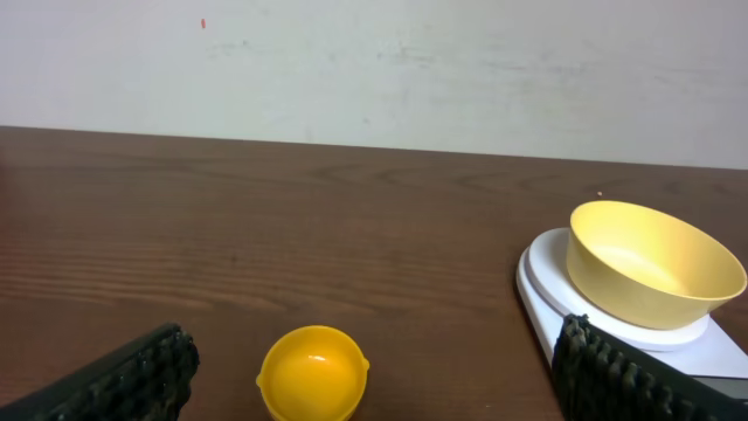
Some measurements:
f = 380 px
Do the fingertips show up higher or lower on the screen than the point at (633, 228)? Lower
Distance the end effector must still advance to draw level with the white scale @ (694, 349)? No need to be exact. 14 cm
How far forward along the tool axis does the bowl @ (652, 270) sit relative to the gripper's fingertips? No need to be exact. 20 cm
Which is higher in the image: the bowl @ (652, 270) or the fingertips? The bowl @ (652, 270)
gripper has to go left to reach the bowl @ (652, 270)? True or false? False
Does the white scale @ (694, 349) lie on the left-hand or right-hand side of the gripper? Right
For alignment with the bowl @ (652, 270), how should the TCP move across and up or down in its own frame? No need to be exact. 24 cm to the right, 12 cm down
